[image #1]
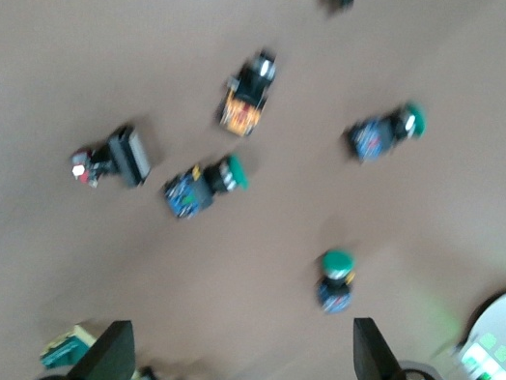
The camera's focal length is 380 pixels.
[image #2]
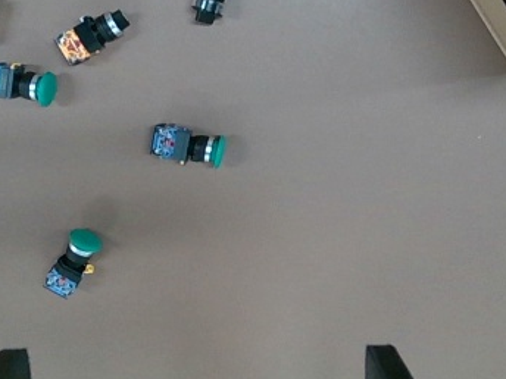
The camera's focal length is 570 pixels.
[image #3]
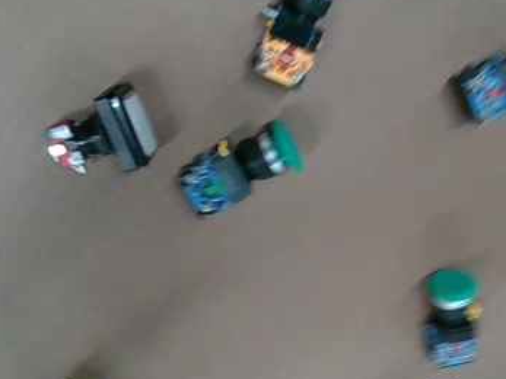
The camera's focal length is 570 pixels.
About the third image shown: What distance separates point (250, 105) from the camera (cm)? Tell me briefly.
Somewhere near 38.5 centimeters.
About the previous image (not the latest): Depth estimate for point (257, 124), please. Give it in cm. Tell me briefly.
Roughly 64.0 centimeters from the viewpoint.
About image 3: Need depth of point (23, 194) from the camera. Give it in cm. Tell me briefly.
39.4 centimeters, roughly.
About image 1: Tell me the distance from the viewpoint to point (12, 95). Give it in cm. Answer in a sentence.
It's roughly 31.9 centimeters from the lens.
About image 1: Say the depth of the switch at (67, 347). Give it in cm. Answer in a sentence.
Its depth is about 40.7 centimeters.
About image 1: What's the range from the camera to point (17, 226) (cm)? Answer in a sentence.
I'd estimate 36.6 centimeters.
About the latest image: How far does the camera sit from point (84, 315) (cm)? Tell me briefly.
Maybe 43.1 centimeters.
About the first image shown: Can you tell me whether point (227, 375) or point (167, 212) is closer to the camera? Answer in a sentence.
Point (167, 212) is nearer the lens.
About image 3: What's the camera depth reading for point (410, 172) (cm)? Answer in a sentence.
Its depth is about 41.2 centimeters.
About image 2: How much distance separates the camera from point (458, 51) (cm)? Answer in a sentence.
The depth is 62.2 centimeters.
